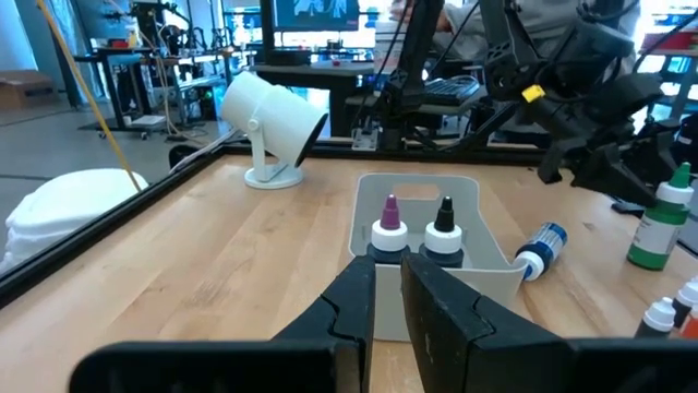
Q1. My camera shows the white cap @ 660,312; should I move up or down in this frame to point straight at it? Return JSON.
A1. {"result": "down"}

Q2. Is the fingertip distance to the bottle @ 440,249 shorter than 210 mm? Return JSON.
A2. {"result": true}

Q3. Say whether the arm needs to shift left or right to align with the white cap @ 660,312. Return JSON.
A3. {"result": "right"}

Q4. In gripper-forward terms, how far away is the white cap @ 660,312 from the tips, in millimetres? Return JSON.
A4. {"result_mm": 135}

